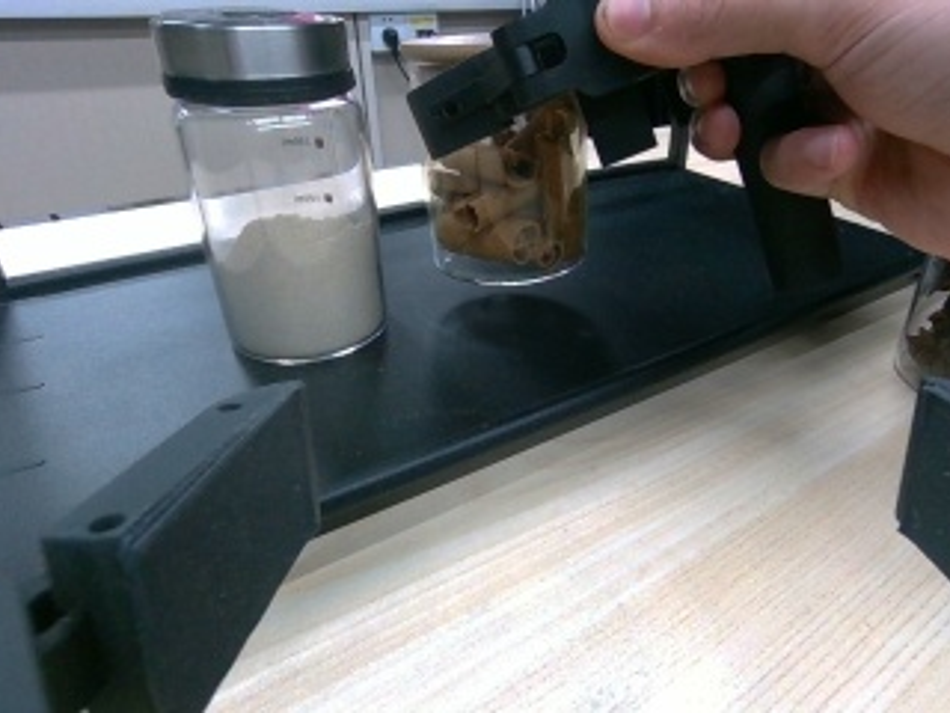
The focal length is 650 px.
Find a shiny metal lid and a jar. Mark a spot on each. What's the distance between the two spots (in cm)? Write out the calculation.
Shiny metal lid: pixel (221, 46), depth ≈ 18.6 cm
Jar: pixel (256, 66), depth ≈ 18.9 cm
Gap across the image ≈ 1.0 cm
Depth gap = 18.9 - 18.6 = 0.3 cm
Straight-line distance = sqrt(gap across the image^2 + depth gap^2) = sqrt(1.0^2 + 0.3^2) = 1.0 cm
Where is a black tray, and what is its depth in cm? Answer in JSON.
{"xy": [500, 363], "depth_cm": 24.0}
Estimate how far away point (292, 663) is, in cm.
13.7
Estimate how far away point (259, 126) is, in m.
0.198
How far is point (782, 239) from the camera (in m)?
0.223
